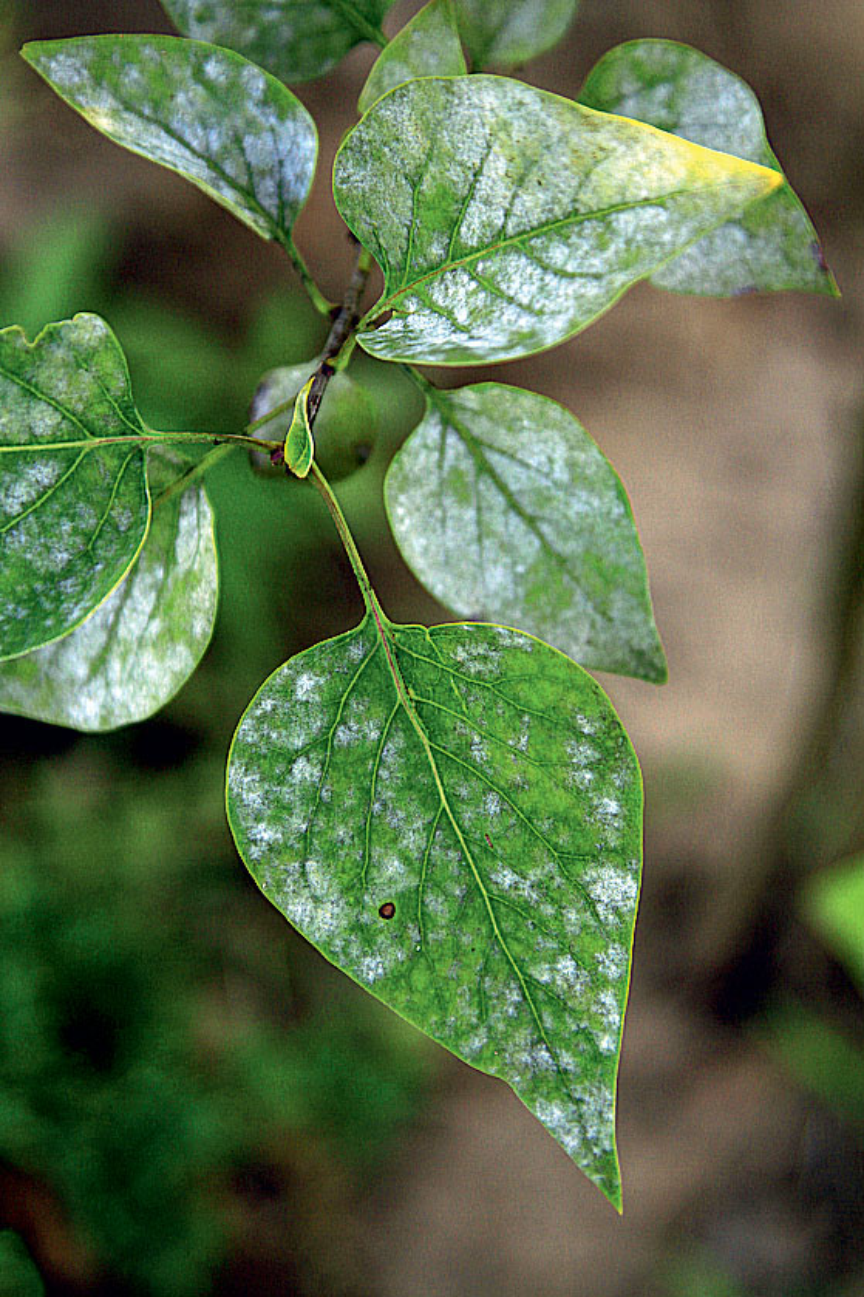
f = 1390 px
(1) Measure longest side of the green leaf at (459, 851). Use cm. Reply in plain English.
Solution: Estimated 8.4 cm.
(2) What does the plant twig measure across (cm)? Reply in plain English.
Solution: It's about 0.3 cm across.
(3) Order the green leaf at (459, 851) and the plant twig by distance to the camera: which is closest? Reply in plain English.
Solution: The green leaf is nearer.
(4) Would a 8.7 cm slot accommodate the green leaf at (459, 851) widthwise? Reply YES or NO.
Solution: YES.
